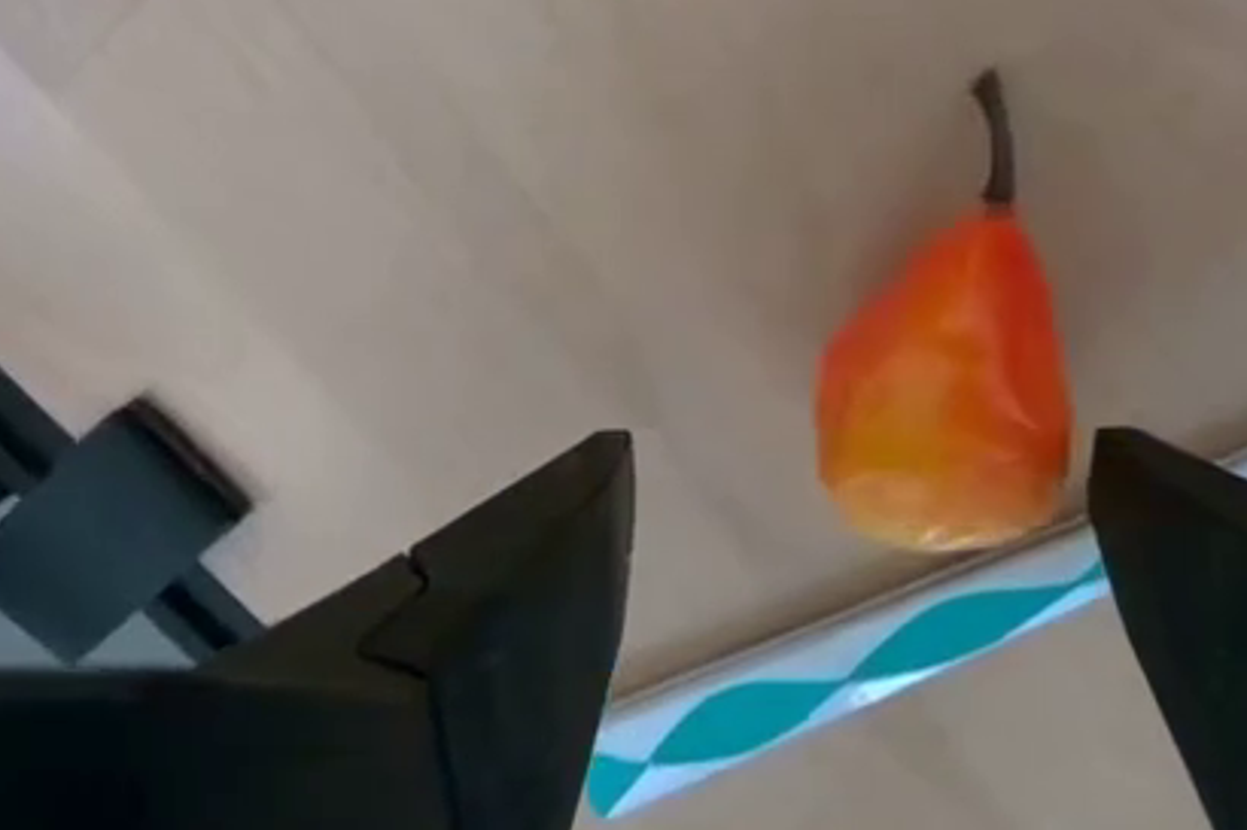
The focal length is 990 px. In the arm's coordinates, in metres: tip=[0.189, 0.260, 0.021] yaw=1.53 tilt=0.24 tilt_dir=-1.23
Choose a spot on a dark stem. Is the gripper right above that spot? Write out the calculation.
Dark stem: at (999, 190)
Where the gripper would land: (861, 471)
Gap right in the picture ≈ 0.012 m
Gap up in the picture ≈ 0.026 m
Picture right, in the arm's axes = (cos(yaw), sin(yaw)) = (cos(1.53), sin(1.53)) = (0.041, 0.999)
Picture up, in the arm's axes = (-sin(yaw), cos(yaw)) = (-0.999, 0.041)
Move = gap right × picture right + gap up × picture up = 0.012 × (0.041, 0.999) + 0.026 × (-0.999, 0.041) = (-0.025, 0.013) m
Target = tip + move = (0.189, 0.260) + (-0.025, 0.013) = (0.164, 0.273) m
Length of the move = √((-0.025)² + 0.013²) = 0.028 m
Lined up (within 0.02 m)? 0.028 ≥ 0.02, so no
